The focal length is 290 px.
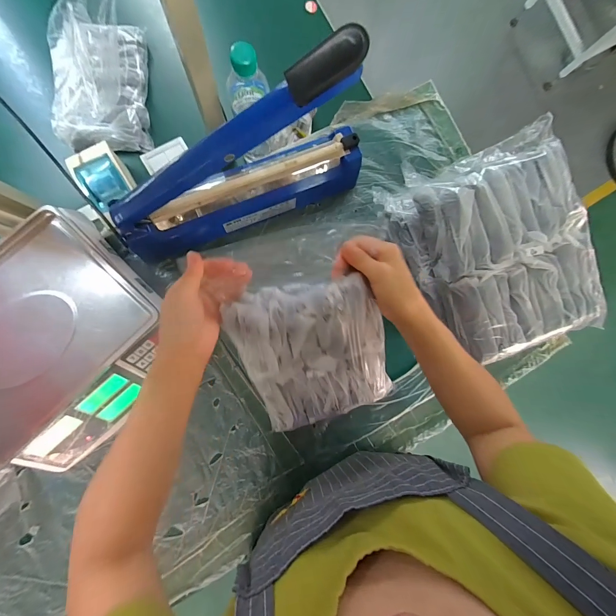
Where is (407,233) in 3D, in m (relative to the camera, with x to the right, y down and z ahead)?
(0.155, -0.116, 0.445)

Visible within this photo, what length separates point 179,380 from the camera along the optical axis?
0.930 ft

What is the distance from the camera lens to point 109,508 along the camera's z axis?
0.25m

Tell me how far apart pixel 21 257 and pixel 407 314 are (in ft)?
1.57

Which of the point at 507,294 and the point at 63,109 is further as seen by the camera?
the point at 63,109

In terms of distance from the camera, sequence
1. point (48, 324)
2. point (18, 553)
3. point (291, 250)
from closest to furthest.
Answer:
point (291, 250) < point (48, 324) < point (18, 553)

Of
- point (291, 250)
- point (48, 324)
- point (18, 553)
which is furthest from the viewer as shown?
point (18, 553)

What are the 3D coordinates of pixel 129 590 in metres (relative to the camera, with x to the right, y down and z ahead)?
(-0.149, 0.235, 0.238)

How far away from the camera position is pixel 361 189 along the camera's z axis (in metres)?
0.54

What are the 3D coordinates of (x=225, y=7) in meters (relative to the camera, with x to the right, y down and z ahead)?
(-0.186, -0.679, 0.644)

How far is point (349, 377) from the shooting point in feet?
1.42

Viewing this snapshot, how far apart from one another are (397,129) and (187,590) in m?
0.90

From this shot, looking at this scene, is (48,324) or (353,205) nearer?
(48,324)

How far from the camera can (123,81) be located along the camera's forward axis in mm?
522

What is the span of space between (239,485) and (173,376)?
1.062 feet

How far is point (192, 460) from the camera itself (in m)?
0.49

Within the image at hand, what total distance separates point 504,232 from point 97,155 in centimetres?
64.2

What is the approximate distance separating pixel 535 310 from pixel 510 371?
0.812 ft

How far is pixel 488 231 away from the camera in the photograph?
1.182 feet

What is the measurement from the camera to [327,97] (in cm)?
29.8

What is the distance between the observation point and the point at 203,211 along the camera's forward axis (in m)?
0.45

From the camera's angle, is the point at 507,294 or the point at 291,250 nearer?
the point at 291,250

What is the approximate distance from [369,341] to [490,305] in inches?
6.36
